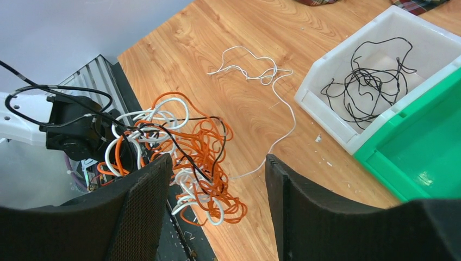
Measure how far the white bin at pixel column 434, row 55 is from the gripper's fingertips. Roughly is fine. About 34 centimetres.
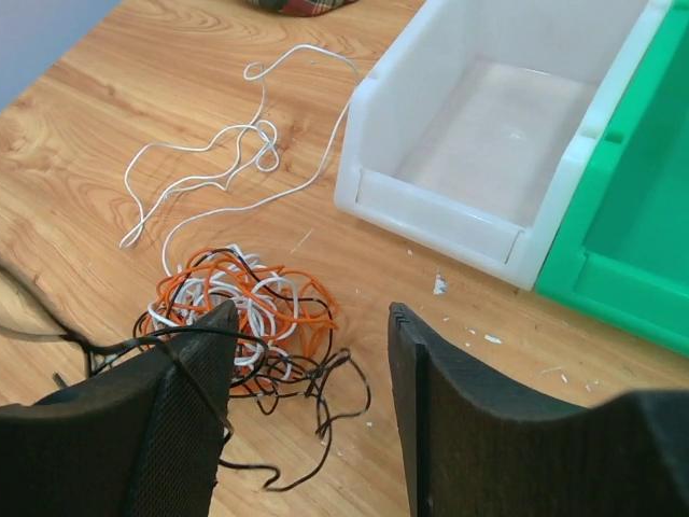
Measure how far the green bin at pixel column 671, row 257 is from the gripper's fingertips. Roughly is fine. About 21 centimetres.
